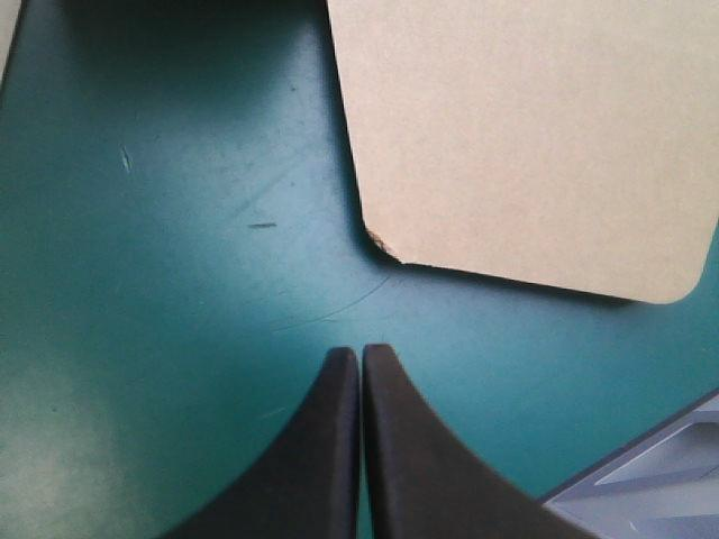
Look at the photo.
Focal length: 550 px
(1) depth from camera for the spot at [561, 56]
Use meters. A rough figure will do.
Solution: Its depth is about 0.21 metres.
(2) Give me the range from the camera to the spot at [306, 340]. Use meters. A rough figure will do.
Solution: It's about 0.18 metres away.
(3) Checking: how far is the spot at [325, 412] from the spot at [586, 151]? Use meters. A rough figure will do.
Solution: About 0.16 metres.
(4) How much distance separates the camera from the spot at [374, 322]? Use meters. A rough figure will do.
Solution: Approximately 0.19 metres.
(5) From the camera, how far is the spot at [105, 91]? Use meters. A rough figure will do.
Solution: 0.19 metres from the camera.
